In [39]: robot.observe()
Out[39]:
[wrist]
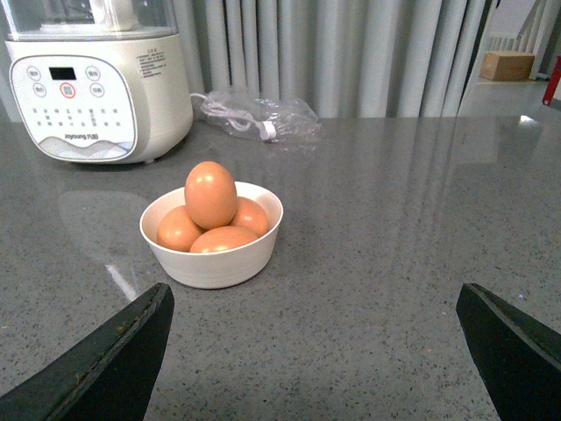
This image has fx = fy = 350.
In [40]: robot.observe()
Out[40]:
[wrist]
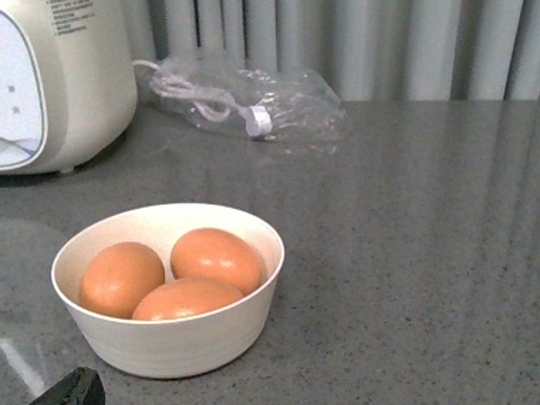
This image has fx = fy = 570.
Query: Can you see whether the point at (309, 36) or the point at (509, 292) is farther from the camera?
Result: point at (309, 36)
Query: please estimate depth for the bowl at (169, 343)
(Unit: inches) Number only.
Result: 9.7
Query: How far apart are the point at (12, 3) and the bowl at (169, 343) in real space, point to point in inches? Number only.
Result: 11.7
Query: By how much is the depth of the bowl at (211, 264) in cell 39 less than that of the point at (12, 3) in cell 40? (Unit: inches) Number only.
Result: 6.5
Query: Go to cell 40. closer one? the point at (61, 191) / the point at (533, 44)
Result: point at (61, 191)
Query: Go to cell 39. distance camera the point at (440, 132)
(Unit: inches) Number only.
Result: 24.3
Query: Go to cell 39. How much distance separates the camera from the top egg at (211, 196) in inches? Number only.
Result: 10.6
